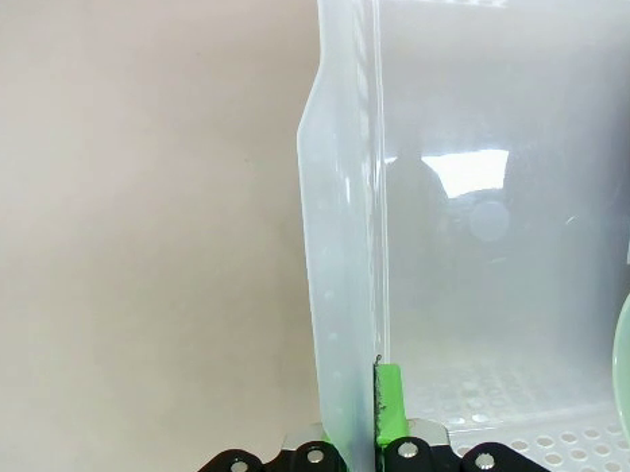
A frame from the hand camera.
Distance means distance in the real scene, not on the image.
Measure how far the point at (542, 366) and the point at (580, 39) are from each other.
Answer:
Around 15.3 centimetres
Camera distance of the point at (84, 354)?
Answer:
Around 26.8 centimetres
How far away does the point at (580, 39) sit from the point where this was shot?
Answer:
Around 16.8 centimetres
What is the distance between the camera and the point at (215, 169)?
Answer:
Around 22.1 centimetres
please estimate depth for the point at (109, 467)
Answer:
Around 29.3 centimetres
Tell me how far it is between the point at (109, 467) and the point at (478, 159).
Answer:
Around 30.2 centimetres
